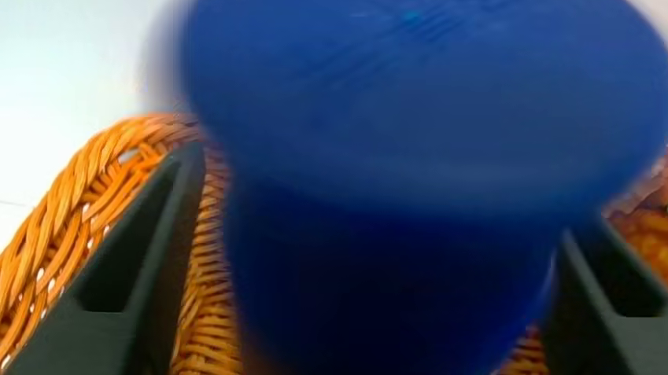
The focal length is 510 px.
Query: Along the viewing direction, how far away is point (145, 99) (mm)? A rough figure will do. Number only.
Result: 204
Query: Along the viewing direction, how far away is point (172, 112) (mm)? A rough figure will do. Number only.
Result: 201
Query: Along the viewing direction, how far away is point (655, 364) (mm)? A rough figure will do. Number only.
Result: 75
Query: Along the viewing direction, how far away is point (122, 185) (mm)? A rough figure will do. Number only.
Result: 185
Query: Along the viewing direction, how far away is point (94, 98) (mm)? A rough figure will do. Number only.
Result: 207
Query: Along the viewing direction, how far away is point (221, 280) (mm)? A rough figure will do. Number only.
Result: 226
